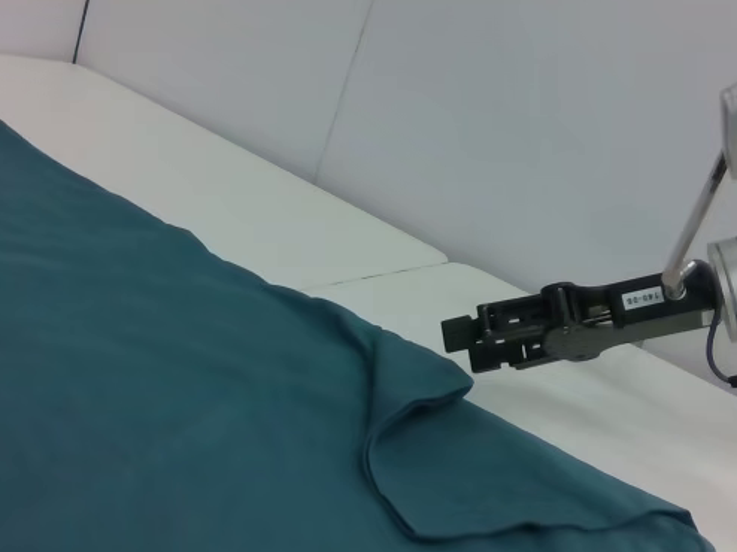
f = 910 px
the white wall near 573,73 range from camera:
84 cm
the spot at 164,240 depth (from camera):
65 cm
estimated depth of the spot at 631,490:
52 cm
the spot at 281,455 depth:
44 cm
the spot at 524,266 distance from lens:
88 cm
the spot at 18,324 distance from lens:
48 cm
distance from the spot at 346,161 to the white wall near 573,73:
26 cm
